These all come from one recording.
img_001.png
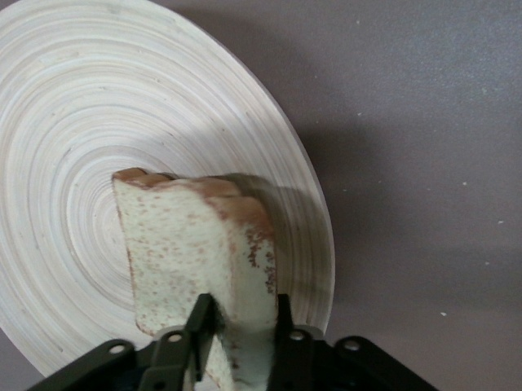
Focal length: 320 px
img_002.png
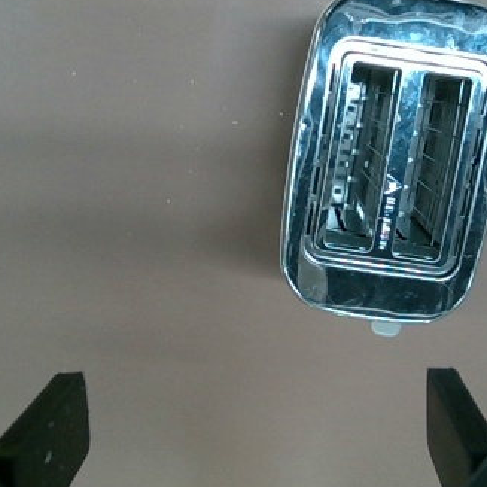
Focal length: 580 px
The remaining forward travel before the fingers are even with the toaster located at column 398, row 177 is 27 centimetres.
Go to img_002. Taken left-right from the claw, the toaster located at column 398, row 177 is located 9 centimetres right.
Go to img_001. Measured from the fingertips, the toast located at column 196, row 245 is 4 centimetres away.
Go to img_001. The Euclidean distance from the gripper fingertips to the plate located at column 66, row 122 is 17 centimetres.
